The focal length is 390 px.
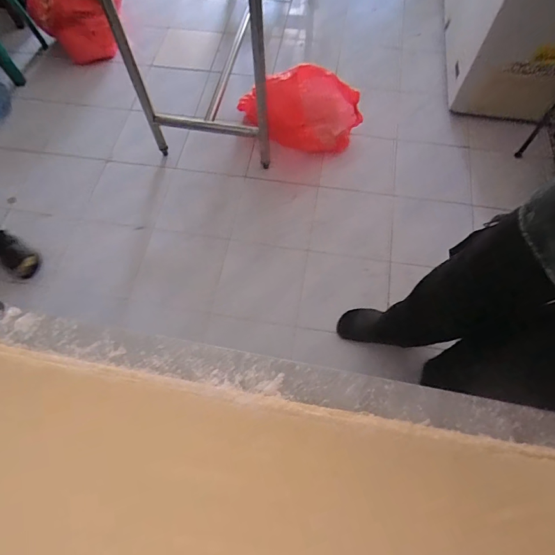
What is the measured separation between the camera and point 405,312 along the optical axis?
124.1 cm

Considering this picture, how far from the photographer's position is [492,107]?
63.96 inches

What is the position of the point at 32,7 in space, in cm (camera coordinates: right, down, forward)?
(-105.3, -115.7, 167.0)

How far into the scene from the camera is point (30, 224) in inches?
59.00

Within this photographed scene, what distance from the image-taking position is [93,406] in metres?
0.453

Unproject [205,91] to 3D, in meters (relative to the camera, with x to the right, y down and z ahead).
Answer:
(-0.350, -0.907, 1.893)

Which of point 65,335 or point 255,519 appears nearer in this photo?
point 255,519

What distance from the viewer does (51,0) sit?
65.06 inches

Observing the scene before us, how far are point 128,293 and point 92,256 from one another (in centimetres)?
23.8

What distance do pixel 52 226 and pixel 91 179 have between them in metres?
0.266

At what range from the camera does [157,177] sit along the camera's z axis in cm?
162.6

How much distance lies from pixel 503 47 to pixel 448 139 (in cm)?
37.2

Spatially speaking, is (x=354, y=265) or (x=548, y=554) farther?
(x=354, y=265)

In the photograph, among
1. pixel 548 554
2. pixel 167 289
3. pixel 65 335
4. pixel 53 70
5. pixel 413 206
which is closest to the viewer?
pixel 548 554

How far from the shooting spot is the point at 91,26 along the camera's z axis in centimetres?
179.7

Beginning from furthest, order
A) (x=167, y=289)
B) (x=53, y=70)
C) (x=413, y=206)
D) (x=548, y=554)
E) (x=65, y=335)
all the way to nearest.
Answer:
1. (x=53, y=70)
2. (x=413, y=206)
3. (x=167, y=289)
4. (x=65, y=335)
5. (x=548, y=554)

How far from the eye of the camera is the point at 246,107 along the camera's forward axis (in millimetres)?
1714

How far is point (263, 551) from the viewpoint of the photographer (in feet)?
1.281

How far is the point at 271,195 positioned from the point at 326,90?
0.492 metres

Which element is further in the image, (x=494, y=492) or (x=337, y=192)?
(x=337, y=192)

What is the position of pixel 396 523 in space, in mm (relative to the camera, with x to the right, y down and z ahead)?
(124, 256, 404)

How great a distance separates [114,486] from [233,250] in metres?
1.105

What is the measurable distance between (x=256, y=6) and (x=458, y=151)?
3.330 ft
